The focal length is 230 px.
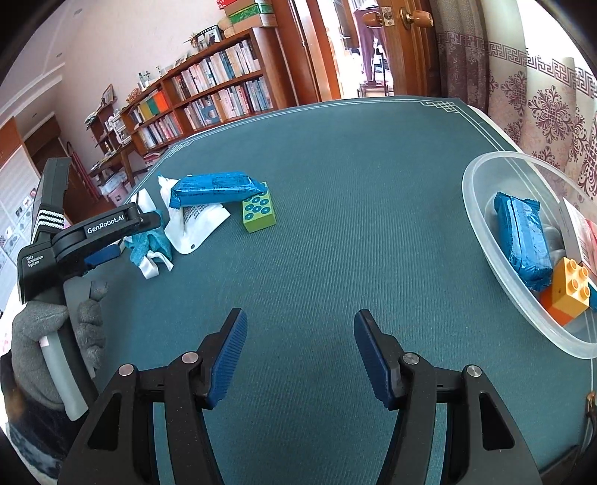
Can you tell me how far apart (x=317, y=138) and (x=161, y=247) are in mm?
263

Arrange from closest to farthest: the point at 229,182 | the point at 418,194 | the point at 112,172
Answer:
the point at 418,194, the point at 229,182, the point at 112,172

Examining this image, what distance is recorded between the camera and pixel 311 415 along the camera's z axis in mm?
111

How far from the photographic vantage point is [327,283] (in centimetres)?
16.6

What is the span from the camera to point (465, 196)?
140 millimetres

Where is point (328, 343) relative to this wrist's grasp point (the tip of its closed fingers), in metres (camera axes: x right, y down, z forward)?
(0.017, 0.021, 0.009)

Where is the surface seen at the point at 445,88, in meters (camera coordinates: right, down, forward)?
(0.541, -0.608, 0.552)

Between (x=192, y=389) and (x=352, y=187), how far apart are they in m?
0.218

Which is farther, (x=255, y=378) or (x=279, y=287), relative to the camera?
(x=279, y=287)

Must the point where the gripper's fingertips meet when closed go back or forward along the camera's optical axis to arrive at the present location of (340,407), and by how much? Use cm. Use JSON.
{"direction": "back", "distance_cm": 1.9}

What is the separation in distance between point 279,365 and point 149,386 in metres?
0.089

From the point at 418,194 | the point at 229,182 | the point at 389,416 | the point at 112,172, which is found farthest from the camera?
the point at 112,172

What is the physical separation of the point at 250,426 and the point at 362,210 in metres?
0.194

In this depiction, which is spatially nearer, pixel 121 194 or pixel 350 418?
pixel 350 418

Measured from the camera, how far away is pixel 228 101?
115.6 cm

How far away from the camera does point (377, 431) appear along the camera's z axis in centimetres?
9.5

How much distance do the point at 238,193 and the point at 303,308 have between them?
0.445ft

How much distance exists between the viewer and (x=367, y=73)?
201.1 cm

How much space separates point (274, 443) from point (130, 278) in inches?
9.92

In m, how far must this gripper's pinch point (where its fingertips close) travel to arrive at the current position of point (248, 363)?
0.054

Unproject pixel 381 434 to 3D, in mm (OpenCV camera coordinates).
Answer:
(46, 103, 93)

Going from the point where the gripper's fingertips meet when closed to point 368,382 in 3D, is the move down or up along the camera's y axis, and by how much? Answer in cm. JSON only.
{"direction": "down", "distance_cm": 4.0}

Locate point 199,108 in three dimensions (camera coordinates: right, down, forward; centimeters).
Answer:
(-68.7, -99.2, 123.7)

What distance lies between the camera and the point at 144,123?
4.769 feet

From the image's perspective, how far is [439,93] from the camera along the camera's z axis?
61.1cm

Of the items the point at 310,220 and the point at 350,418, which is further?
the point at 310,220

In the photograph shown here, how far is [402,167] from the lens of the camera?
0.228m
